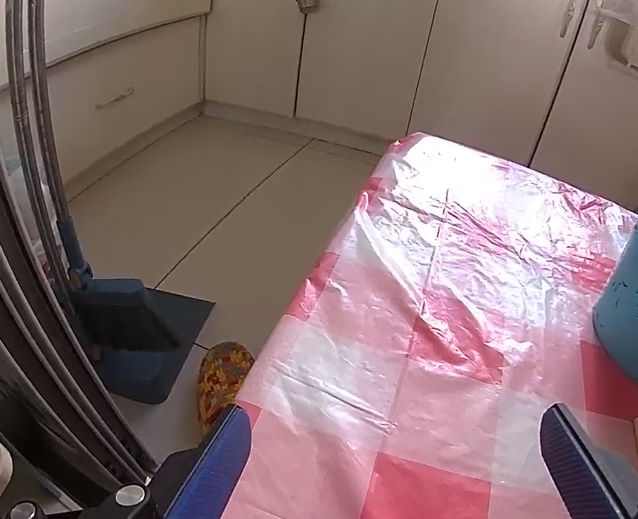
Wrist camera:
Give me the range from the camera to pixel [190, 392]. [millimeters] 656 mm.
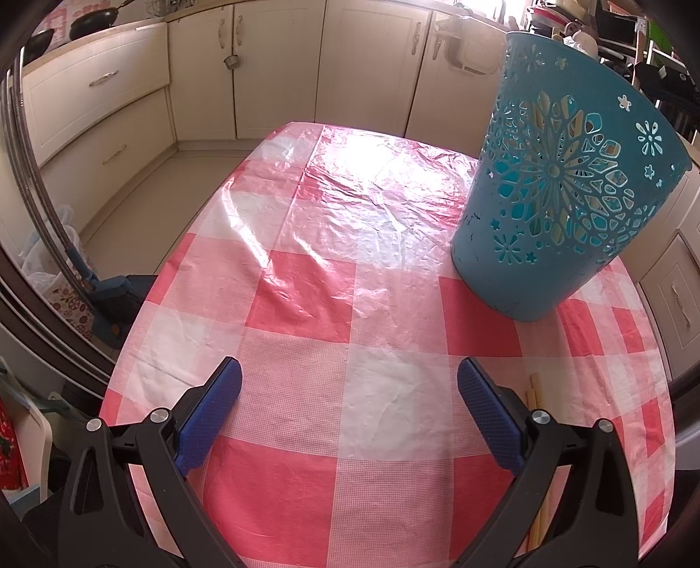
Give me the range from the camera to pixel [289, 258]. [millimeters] 164 mm.
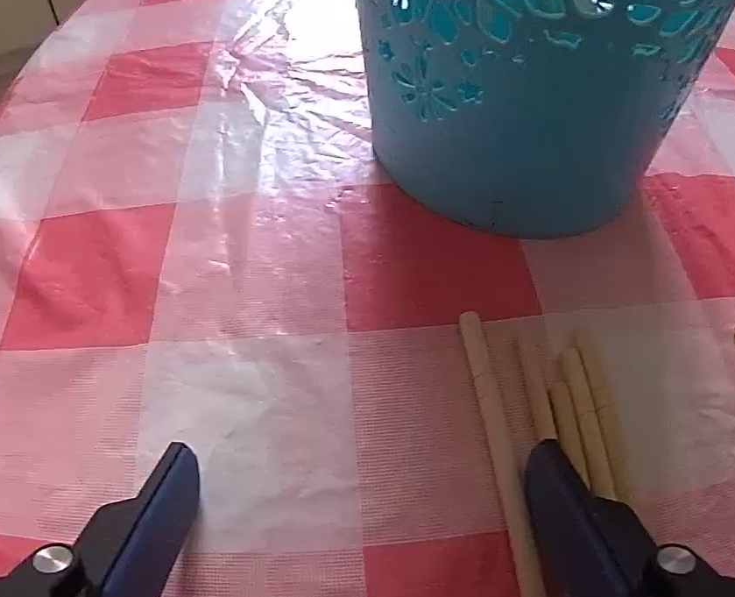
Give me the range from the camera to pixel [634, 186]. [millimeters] 160 mm.
